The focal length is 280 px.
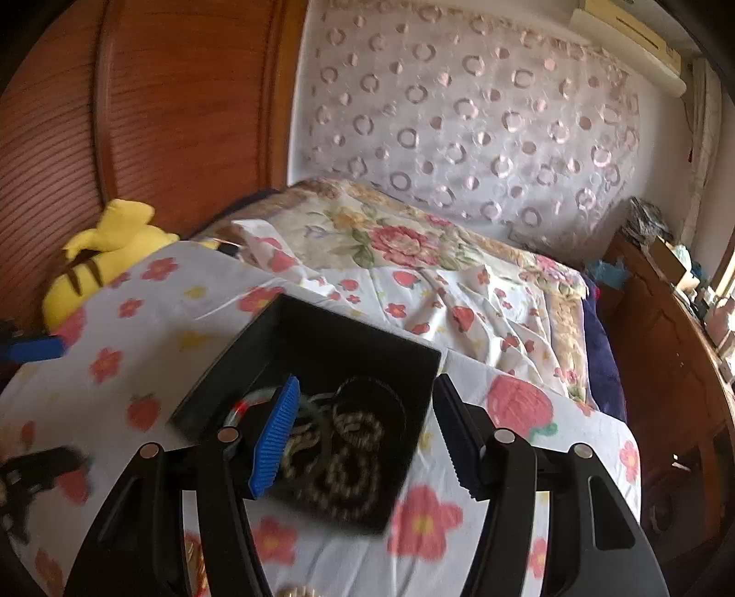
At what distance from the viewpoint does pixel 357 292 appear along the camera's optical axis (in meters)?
0.740

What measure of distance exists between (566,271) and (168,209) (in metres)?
1.561

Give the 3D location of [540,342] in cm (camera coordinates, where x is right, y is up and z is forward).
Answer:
(46.4, -8.8, 64.8)

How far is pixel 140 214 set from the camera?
1.454ft

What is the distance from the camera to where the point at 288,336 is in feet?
0.724

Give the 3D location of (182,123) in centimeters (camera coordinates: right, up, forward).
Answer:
(-58.2, 58.8, 60.3)

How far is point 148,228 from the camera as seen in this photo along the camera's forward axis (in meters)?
0.503

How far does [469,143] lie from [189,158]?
1582mm

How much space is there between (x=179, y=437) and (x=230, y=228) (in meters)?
0.728

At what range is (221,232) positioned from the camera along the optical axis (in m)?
0.764

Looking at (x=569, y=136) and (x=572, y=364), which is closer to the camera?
(x=572, y=364)

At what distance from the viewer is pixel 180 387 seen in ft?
0.631

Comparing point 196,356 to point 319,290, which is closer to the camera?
point 196,356

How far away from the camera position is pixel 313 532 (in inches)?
5.32

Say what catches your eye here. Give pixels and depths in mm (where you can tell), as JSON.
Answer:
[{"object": "silver bangle", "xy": [369, 400]}, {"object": "beads", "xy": [349, 464], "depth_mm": 166}, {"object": "black box", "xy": [367, 348], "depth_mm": 201}]

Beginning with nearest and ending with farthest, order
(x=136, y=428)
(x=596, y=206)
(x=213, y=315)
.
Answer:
(x=136, y=428) → (x=213, y=315) → (x=596, y=206)

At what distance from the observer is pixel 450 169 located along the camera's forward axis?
5.425ft

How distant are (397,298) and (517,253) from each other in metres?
0.683
